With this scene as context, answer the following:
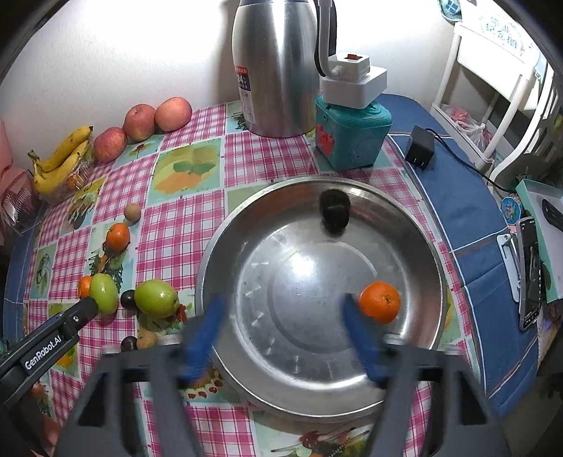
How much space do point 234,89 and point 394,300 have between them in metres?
0.45

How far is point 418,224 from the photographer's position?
0.19 meters

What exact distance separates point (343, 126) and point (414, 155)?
14.4cm

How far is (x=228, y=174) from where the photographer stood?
273 millimetres

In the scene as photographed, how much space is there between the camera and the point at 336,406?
13.5cm

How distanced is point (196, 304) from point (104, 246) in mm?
205

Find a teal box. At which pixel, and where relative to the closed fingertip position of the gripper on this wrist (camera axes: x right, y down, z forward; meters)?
(352,137), offset (0.079, -0.152, 0.081)

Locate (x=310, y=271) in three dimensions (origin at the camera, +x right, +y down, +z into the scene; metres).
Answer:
(0.030, 0.029, 0.212)

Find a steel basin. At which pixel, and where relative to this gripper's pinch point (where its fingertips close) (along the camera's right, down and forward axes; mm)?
(225, 239), offset (-53, -39, 72)

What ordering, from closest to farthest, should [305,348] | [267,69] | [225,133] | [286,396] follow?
1. [286,396]
2. [305,348]
3. [267,69]
4. [225,133]

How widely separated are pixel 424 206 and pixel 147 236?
0.37 m

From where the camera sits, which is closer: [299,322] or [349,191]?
[299,322]

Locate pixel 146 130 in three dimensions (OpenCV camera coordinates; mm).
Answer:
(-264, -220, 322)

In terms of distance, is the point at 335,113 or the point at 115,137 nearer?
the point at 335,113

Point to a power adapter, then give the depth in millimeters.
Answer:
(421, 144), 241 millimeters

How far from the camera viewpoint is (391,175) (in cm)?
26.3

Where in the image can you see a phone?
(530, 271)

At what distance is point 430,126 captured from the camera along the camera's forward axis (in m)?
0.33

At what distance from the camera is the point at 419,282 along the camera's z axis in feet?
0.61

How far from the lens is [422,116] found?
1.127 feet

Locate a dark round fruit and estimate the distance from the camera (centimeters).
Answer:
[334,211], 21.7 centimeters

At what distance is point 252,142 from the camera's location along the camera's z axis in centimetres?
30.1
